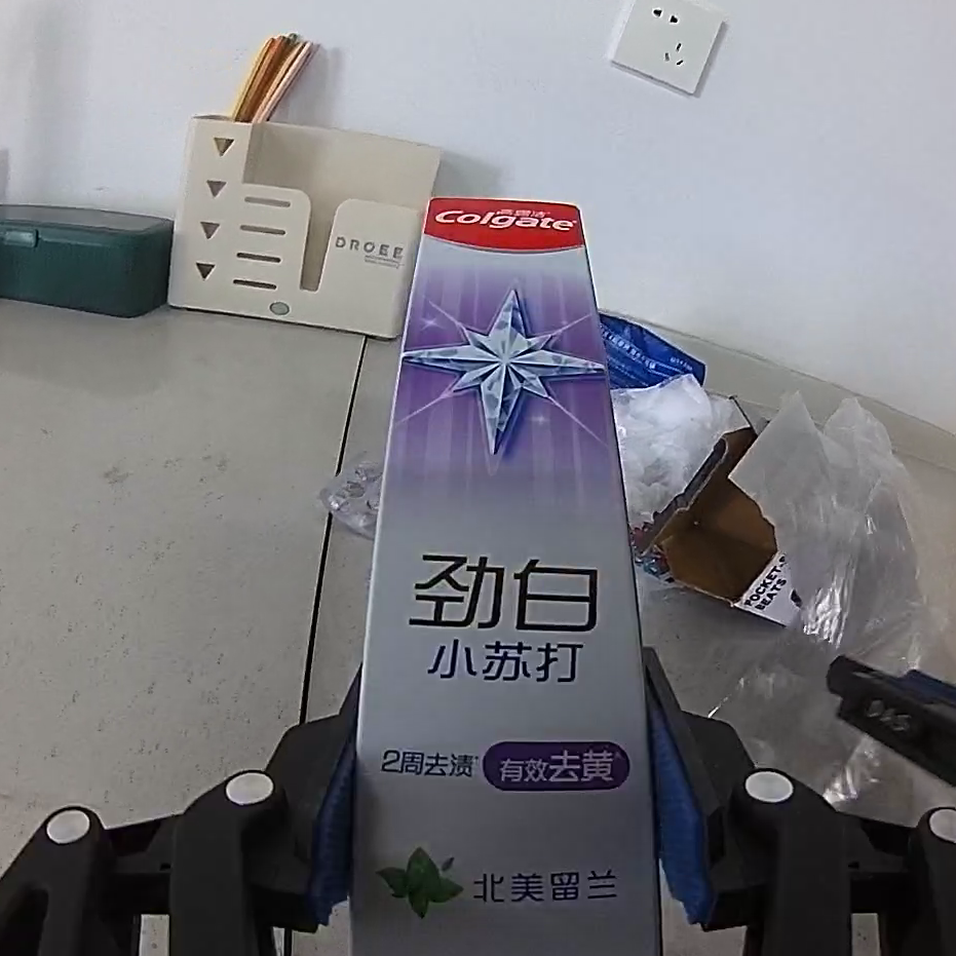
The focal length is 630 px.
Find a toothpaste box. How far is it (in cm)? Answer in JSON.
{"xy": [502, 854], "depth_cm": 8.5}
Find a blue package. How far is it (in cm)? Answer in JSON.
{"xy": [640, 358], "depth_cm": 42.9}
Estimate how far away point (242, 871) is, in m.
0.061
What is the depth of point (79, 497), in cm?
26.9
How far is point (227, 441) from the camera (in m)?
0.344
